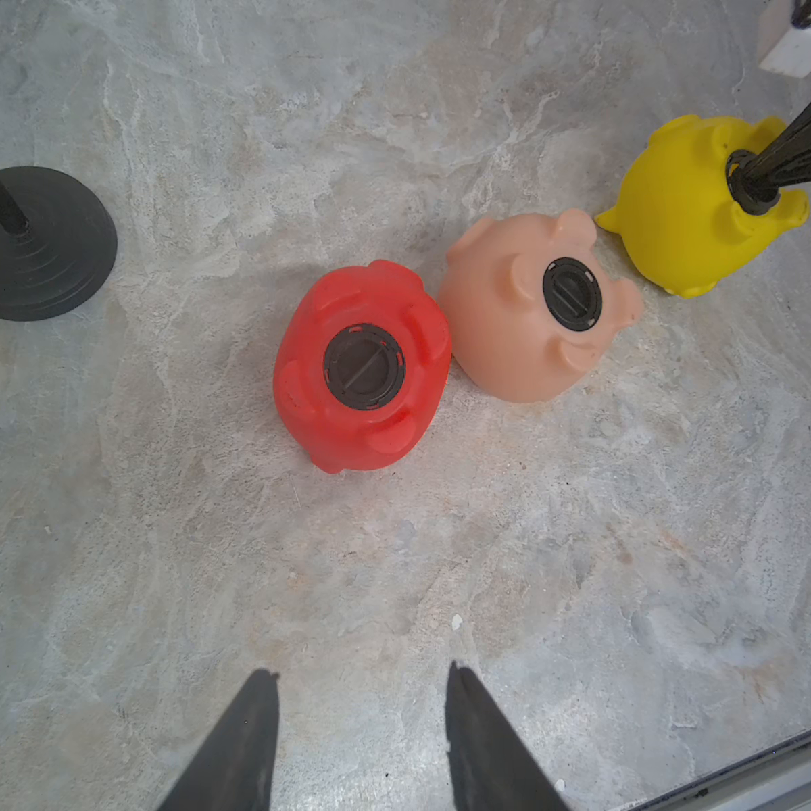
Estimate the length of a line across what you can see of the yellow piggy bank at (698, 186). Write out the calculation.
Real span ≈ 12.0 cm
Opposite edges: (658, 129), (751, 259)
Apparent span = √((751 - 658)² + (259 - 129)²) = 160 px
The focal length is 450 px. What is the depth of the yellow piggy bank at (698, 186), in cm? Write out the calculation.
Depth = focal length · real span / apparent span = 450 · 12.0 / 160 = 33.8 cm
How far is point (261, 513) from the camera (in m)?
0.299
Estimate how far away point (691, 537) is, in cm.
33.6
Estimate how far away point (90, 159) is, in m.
0.350
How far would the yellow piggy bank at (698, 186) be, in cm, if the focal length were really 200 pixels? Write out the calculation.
Depth = focal length · real span / apparent span = 200 · 12.0 / 160 = 15.0 cm
